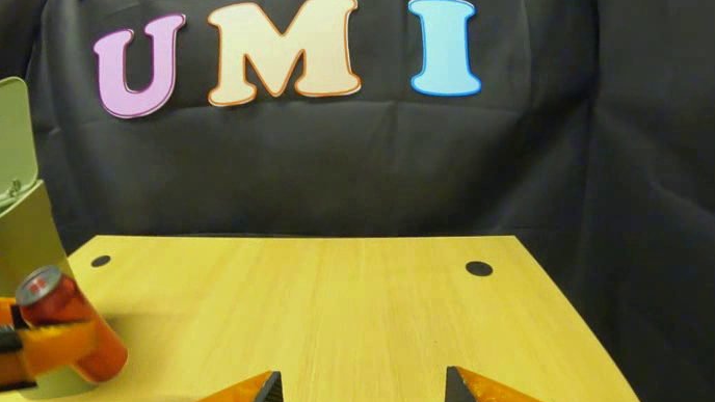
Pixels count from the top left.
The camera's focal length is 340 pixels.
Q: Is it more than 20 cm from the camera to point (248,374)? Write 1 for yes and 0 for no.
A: 1
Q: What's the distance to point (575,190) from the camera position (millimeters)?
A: 805
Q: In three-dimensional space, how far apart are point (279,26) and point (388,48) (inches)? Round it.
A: 10
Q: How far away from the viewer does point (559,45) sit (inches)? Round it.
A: 27
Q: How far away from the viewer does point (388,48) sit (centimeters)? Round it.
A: 71
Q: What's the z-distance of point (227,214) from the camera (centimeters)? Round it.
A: 80
